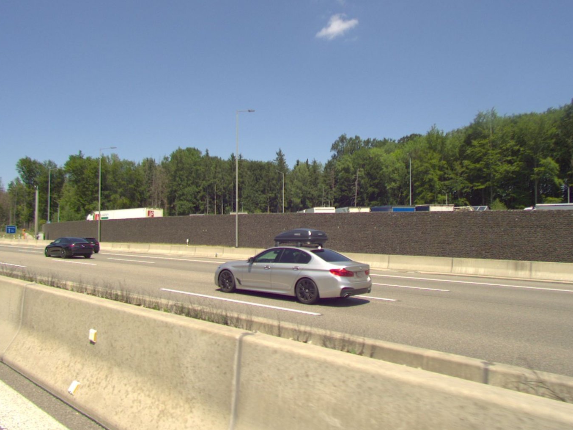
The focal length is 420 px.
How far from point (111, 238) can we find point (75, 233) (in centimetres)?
1014

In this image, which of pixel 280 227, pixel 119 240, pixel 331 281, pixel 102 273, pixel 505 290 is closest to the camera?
pixel 331 281

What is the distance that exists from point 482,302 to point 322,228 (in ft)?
65.5

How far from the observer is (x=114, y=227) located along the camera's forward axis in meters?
51.4

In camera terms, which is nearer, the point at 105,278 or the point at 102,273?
the point at 105,278

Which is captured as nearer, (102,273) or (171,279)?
(171,279)

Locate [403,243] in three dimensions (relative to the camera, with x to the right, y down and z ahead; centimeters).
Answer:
(752, 178, 2765)

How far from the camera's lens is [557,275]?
1906 cm

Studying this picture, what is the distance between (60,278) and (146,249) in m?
24.6

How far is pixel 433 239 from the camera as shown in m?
26.5

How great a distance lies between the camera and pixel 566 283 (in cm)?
1821

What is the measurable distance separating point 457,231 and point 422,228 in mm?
2121

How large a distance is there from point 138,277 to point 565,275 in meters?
18.3

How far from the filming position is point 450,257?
1014 inches

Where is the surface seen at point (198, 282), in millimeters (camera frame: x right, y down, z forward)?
(-3297, 2455, 15533)

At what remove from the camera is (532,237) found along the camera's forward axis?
911 inches

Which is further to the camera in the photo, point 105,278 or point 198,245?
point 198,245

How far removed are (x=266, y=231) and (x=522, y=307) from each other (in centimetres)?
2527

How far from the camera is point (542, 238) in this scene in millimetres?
22758

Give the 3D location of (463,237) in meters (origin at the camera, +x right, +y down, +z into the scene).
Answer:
(10.39, 1.29, 25.30)

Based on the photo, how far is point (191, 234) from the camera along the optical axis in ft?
137

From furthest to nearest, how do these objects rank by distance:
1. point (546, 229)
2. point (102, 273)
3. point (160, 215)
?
point (160, 215) → point (546, 229) → point (102, 273)

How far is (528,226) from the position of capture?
23186 mm
